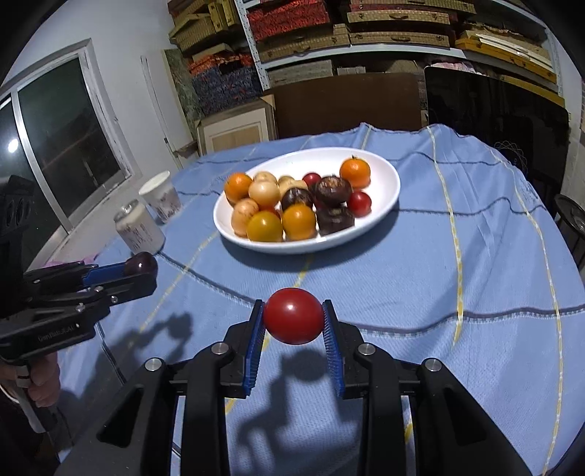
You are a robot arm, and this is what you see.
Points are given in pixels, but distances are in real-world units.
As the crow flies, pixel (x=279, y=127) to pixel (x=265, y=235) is 123.9 cm.
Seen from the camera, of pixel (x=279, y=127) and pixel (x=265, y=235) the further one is pixel (x=279, y=127).
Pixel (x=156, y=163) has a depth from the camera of 123.5 cm.
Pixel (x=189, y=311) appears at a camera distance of 22.3 cm.
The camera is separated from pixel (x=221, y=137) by 134.1 cm.
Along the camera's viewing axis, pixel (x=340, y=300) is 19.5 cm out.
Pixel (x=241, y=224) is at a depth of 25.2 cm.
